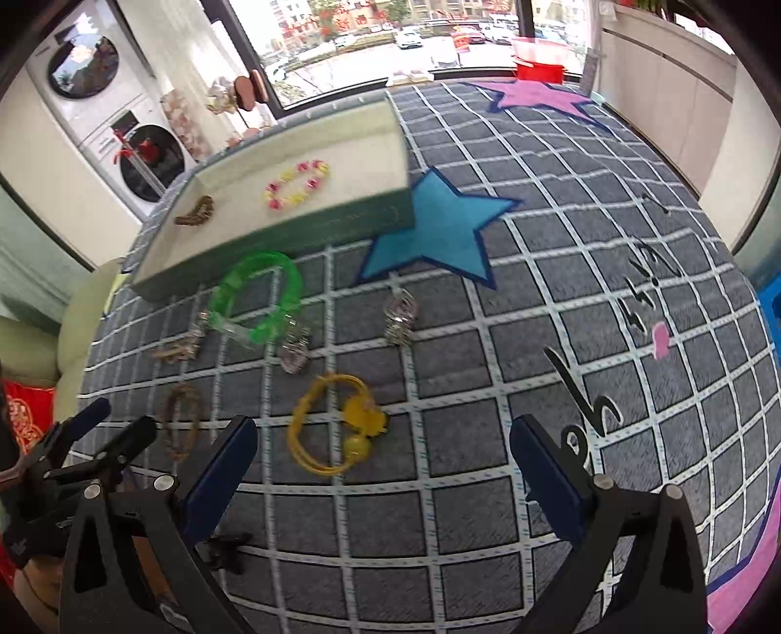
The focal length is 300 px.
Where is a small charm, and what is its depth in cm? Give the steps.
Pixel: (402, 307)
Edges: (384, 314), (414, 320)
Span in the image = sqrt((414 - 384)^2 + (320 - 314)^2) = 31 px
Real span ≈ 1.7 cm
Distance = focal length * real span / span in the image = 300 * 1.7 / 31 = 16.5 cm
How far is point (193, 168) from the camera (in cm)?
42.7
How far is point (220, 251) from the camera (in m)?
0.203
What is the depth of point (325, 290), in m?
0.195
